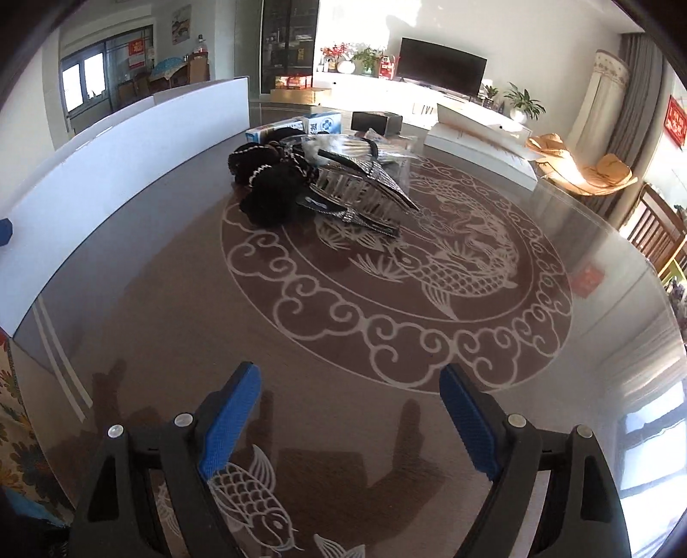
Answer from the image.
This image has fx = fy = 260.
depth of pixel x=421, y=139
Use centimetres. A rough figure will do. approximately 39 cm
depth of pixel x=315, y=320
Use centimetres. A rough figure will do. approximately 15 cm
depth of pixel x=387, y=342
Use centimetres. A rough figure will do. approximately 15 cm
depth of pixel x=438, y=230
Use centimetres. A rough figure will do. approximately 22 cm
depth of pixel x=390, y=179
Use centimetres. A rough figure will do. approximately 18 cm
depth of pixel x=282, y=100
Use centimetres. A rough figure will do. approximately 232 cm
